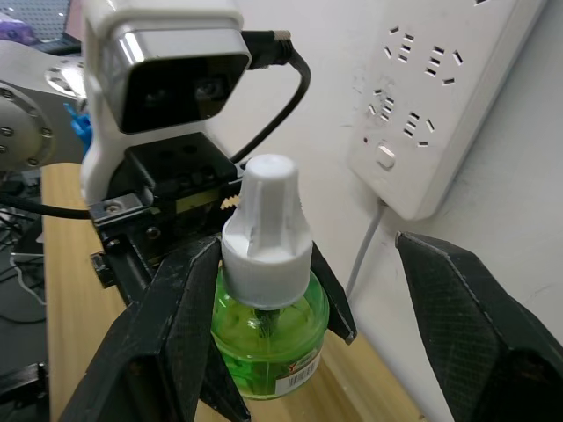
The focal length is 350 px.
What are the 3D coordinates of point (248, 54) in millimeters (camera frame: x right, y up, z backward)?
(-12, 51, -115)

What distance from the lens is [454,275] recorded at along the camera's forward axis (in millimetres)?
74

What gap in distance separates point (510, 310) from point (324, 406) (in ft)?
1.004

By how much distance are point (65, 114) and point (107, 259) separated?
10.9cm

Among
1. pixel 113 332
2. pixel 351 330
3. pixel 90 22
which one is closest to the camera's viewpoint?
pixel 113 332

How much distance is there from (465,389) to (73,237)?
1.668ft

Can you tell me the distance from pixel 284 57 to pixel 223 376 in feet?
0.431

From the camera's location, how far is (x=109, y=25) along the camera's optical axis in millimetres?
96

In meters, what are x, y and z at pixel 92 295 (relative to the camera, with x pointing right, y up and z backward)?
(-0.218, -0.100, -0.392)

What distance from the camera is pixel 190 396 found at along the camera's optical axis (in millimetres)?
69

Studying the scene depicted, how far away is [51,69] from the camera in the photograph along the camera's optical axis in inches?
7.68

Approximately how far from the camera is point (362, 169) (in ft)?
0.961

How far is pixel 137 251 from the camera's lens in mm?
134

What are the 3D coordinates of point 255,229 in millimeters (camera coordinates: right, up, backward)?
(-8, -6, -99)

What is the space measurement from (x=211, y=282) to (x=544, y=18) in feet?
0.701

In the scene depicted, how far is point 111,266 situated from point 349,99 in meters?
0.262

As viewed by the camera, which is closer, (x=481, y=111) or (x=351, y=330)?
(x=351, y=330)

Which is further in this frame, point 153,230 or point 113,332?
point 153,230

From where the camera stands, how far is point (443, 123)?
215mm

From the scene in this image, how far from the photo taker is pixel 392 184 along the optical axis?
267 millimetres

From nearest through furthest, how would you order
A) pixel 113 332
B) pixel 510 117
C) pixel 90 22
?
pixel 113 332 < pixel 90 22 < pixel 510 117

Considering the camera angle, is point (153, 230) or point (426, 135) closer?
point (153, 230)

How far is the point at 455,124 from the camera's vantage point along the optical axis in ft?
0.693
